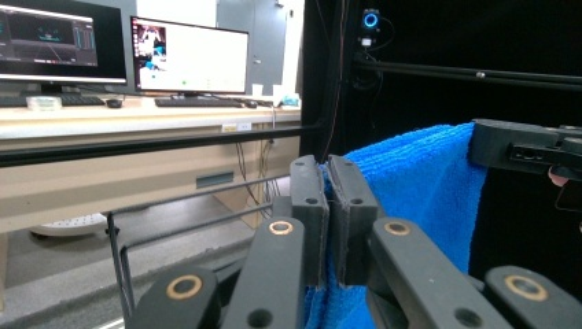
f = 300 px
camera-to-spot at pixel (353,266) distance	8 cm
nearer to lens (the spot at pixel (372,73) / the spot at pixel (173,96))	The spot at pixel (372,73)
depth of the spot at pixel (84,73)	139 cm
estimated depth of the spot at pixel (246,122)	155 cm
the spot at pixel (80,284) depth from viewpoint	130 cm
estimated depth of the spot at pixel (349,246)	8 cm
